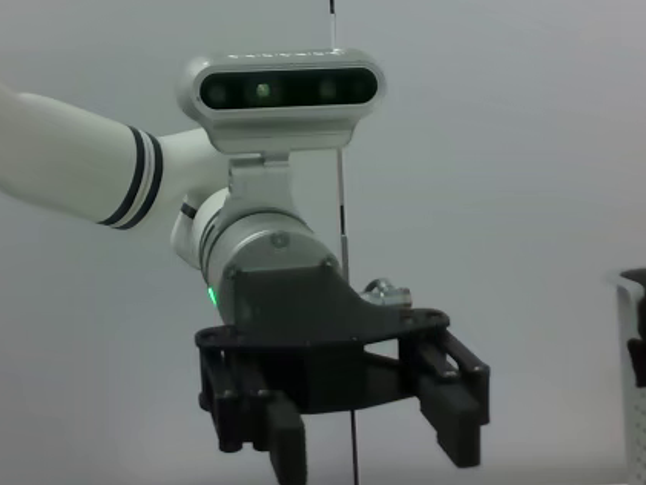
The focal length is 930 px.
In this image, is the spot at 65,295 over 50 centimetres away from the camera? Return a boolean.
True
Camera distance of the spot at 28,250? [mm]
721 millimetres.
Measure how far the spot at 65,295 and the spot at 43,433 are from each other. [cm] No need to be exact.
11 centimetres.
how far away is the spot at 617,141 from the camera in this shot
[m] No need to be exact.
0.74 metres.
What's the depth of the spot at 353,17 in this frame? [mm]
712 millimetres.
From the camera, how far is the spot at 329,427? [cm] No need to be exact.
76 centimetres.
